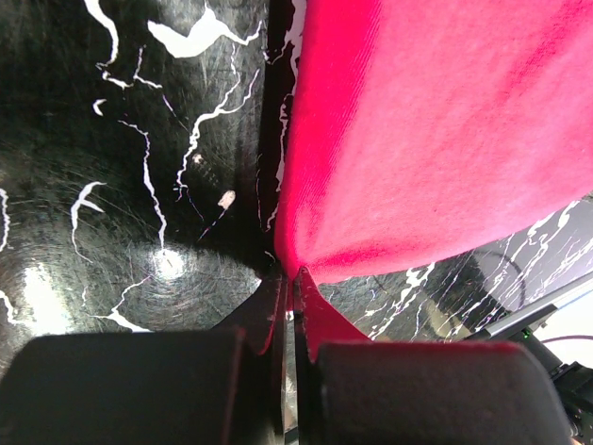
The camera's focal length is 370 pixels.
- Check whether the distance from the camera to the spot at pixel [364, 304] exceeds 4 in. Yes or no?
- Yes.
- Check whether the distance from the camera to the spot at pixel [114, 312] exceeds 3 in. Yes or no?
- Yes.
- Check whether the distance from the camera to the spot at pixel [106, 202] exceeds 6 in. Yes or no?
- No.
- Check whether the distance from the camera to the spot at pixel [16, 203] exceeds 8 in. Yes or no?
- No.
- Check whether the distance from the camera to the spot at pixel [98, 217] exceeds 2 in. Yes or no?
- Yes.
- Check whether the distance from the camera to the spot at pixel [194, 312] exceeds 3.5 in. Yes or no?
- Yes.
